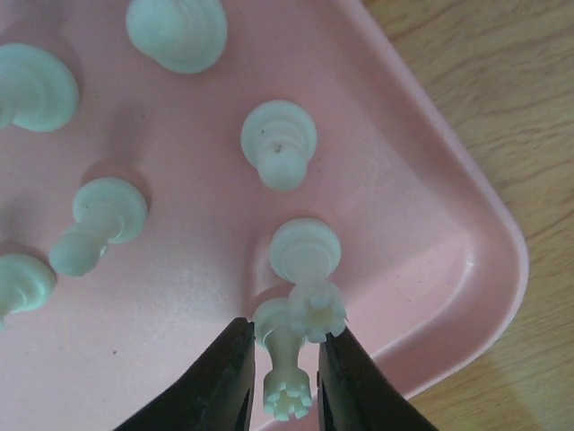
| depth to point (390, 206) (centimetres) | 8.7 |
| proximity winner point (87, 200) vs point (23, 321) | point (87, 200) |
| point (170, 77) depth value (centimetres) | 7.0 |
